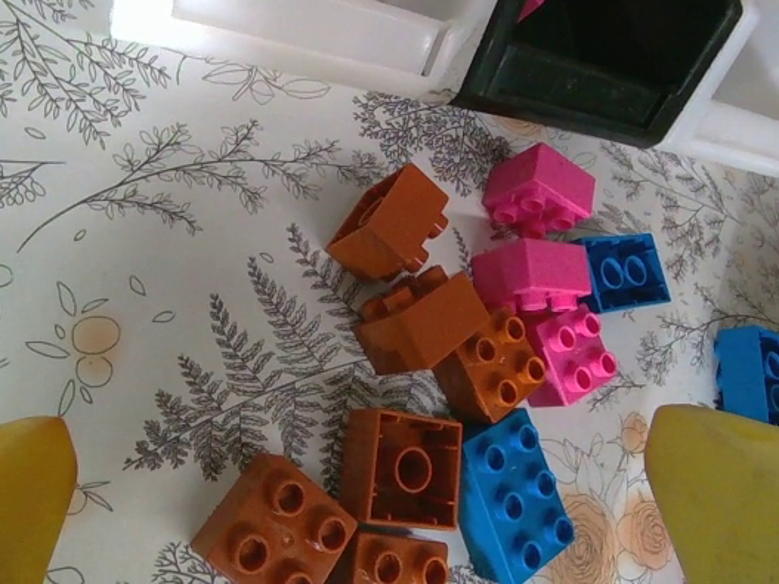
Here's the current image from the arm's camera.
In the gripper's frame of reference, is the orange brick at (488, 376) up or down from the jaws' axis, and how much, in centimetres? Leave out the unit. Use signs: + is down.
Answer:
6.1
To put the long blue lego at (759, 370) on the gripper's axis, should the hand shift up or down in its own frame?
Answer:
down
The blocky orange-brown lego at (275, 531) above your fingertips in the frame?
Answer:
no
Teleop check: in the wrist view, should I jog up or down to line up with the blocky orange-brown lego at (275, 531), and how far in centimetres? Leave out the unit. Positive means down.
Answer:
6.7
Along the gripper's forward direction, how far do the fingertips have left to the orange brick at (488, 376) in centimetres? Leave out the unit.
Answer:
8.8
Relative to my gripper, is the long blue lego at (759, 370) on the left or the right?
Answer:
right
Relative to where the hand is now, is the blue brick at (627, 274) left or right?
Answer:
right
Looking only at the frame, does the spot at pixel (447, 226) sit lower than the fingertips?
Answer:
no
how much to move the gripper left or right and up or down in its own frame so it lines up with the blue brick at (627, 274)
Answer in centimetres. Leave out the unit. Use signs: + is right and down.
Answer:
(11.7, 5.2)
